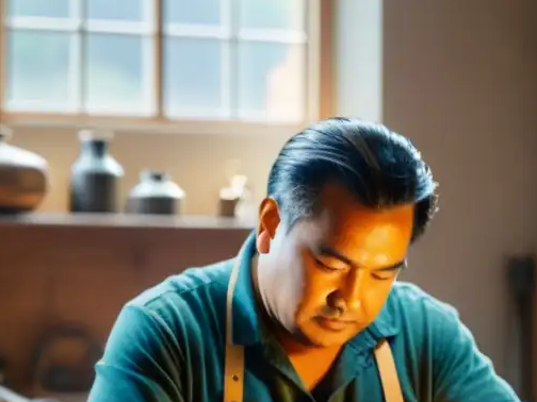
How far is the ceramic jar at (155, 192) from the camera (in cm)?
547.3
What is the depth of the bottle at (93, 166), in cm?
543.0
